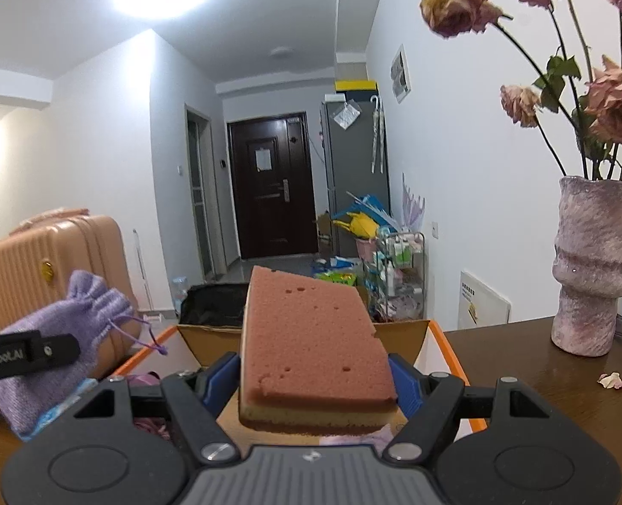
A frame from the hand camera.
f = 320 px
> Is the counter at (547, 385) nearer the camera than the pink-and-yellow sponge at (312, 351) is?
nope
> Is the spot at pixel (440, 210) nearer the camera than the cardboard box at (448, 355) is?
nope
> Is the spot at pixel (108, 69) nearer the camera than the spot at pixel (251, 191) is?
yep
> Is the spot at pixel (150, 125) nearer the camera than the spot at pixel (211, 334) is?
nope
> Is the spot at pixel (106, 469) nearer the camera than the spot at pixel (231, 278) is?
yep
